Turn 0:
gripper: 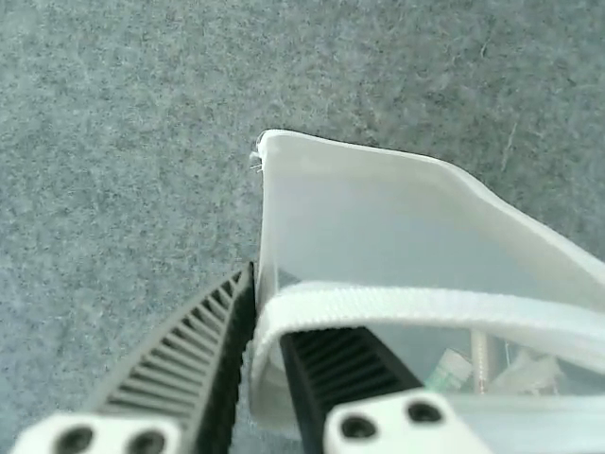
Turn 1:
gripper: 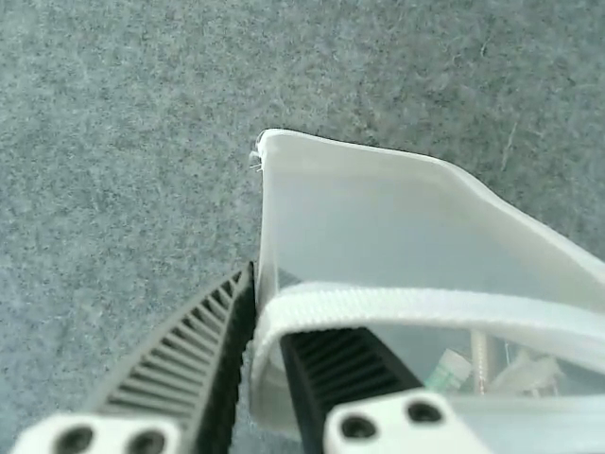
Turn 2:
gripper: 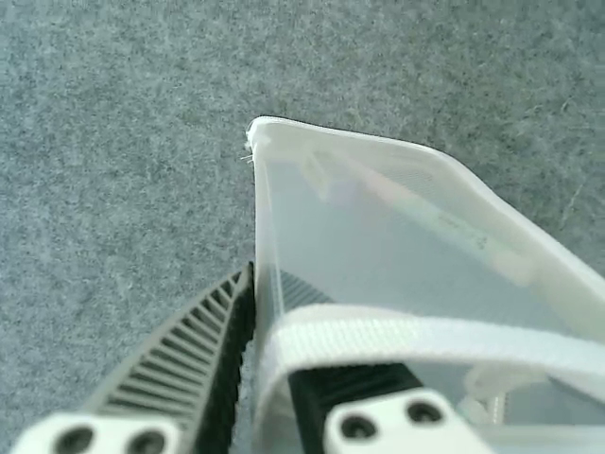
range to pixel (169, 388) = 8.2 centimeters
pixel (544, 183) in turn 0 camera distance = 29.6 centimeters
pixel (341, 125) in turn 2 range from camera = 27.6 centimeters
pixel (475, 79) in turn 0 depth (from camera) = 29.5 centimeters
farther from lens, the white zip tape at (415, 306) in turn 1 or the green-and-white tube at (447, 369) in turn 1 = The green-and-white tube
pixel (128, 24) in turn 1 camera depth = 27.9 centimeters
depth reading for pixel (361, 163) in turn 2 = 27.3 centimeters
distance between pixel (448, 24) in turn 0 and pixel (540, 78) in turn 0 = 7.5 centimeters
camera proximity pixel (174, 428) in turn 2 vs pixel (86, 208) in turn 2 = Pixel (174, 428) in turn 2
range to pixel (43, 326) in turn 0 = 27.0 centimeters
